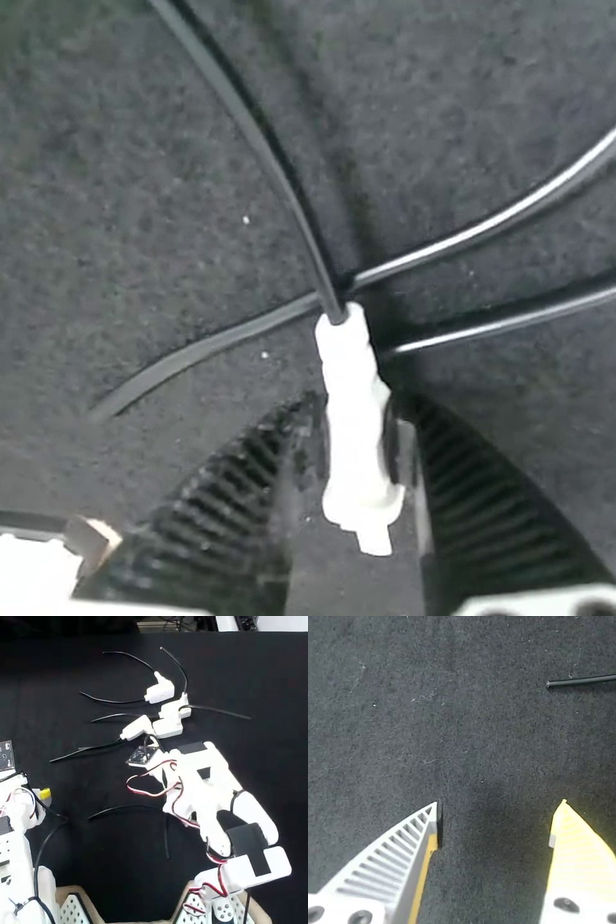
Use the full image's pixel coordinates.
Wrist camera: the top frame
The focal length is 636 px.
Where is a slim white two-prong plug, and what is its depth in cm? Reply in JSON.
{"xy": [355, 428], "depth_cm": 11.7}
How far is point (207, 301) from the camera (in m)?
0.119
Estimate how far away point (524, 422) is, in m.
0.123
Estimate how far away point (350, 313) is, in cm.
11.1
